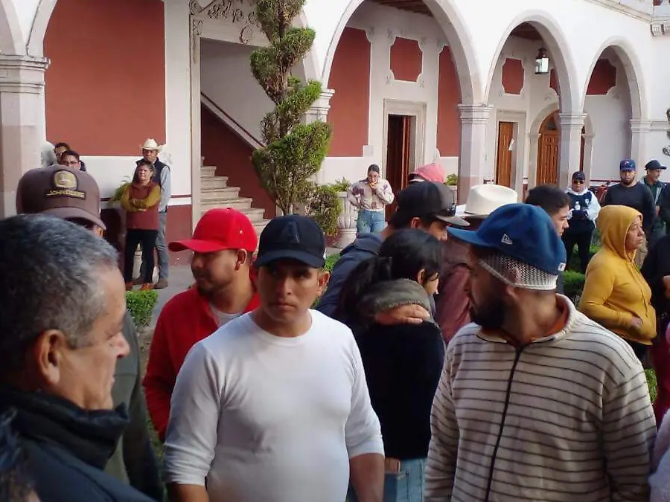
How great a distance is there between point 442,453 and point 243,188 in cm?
1183

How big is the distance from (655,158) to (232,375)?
20.9 meters

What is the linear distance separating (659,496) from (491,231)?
80 cm

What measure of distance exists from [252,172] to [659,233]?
6.75 meters

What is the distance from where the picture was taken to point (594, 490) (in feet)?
6.84

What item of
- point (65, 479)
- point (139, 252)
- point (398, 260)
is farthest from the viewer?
point (139, 252)

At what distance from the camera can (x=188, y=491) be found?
212 centimetres

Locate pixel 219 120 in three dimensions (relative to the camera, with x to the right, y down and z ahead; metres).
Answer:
(-2.07, -2.34, 14.15)

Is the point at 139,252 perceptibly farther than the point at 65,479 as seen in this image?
Yes

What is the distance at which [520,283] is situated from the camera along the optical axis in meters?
2.13

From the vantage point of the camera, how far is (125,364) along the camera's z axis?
1896 mm

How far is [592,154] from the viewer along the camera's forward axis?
21.7 metres

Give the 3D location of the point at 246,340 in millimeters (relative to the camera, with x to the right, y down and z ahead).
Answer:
(-251, 254, 2242)

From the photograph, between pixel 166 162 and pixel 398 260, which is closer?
pixel 398 260

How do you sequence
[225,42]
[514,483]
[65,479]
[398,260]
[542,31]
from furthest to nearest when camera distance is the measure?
[542,31] > [225,42] > [398,260] > [514,483] > [65,479]

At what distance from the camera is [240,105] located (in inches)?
550

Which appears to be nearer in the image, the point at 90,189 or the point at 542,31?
the point at 90,189

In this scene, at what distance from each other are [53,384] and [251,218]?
1185cm

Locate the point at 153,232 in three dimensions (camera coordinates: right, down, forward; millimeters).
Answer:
(-2252, -231, 9787)

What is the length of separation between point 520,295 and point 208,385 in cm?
89

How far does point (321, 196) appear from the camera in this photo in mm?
8242

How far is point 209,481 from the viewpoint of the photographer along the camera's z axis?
2224mm

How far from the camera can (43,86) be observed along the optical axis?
311 inches
